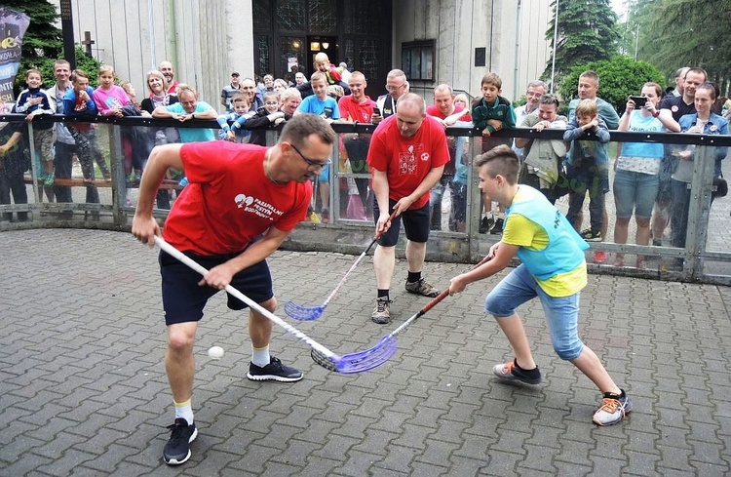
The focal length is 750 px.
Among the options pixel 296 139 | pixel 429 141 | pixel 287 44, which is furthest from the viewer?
pixel 287 44

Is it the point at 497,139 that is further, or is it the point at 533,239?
the point at 497,139

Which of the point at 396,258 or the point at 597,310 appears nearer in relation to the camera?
the point at 597,310

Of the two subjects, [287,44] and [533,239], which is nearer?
[533,239]

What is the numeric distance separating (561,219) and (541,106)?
383cm

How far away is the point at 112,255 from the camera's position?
327 inches

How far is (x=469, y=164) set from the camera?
26.0ft

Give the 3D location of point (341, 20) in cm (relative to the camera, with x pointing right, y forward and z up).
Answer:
(-61, 1911, 555)

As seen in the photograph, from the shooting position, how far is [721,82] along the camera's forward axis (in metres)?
32.1

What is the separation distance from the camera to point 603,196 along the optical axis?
7.50m

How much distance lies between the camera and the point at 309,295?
6926 millimetres

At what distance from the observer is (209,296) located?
13.9 feet

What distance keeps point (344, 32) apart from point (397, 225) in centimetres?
1369

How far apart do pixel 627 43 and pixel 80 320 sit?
1851 inches

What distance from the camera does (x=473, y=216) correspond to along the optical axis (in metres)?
7.98

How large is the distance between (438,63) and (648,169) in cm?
1154

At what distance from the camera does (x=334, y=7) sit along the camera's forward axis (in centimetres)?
1908

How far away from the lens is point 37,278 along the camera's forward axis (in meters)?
7.32

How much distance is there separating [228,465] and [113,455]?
0.63 m

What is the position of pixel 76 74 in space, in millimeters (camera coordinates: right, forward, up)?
(-3606, 9336, 2043)

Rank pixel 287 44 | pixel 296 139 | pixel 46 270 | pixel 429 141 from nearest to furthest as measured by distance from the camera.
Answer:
pixel 296 139, pixel 429 141, pixel 46 270, pixel 287 44

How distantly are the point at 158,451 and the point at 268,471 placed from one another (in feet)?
2.12

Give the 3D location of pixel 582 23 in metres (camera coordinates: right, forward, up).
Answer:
(7.74, 26.69, 7.65)
